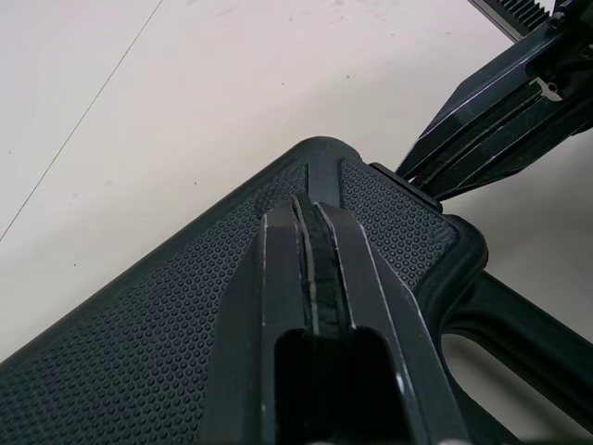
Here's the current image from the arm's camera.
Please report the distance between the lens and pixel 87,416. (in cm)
8 cm, roughly.

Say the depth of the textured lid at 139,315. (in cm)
I'd estimate 10 cm.

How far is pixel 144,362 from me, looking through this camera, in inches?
Depth: 3 in.

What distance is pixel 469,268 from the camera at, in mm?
The depth is 94 mm.

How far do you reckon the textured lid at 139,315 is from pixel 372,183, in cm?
Close to 8 cm.

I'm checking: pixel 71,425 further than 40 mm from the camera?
yes

